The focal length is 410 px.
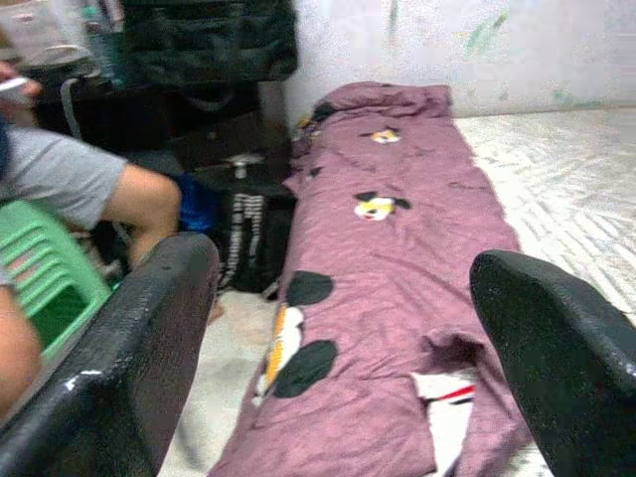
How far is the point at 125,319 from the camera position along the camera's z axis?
0.208 feet

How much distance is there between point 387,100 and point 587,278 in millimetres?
934

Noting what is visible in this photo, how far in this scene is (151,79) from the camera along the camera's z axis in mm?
1091

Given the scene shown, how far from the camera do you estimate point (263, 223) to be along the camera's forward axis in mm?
1232

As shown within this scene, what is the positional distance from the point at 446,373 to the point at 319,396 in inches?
5.96

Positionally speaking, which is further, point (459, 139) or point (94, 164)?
point (459, 139)

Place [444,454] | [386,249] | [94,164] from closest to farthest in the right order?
[444,454] < [386,249] < [94,164]

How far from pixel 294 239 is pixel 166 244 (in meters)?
0.777

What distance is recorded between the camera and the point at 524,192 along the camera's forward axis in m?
0.932

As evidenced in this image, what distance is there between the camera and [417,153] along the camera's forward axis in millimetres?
1118

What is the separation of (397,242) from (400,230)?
1.79 inches

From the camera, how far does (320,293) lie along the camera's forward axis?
0.656 m

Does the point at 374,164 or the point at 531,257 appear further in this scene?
the point at 374,164

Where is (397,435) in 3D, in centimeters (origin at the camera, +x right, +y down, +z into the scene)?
(7.9, 19.8, 40.0)

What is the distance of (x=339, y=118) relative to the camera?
1.403 meters

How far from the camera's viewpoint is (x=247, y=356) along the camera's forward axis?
109.1 centimetres

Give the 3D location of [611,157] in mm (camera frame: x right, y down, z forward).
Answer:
(768, -209, 1051)

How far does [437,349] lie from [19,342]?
0.565 metres

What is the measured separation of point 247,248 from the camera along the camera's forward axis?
1.255m

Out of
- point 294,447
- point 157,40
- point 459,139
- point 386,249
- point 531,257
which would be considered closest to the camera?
point 531,257

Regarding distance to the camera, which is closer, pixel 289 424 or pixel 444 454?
pixel 444 454

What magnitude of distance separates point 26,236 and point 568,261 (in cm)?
101.3

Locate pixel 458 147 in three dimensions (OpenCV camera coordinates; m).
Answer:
(0.395, -0.253, 1.138)
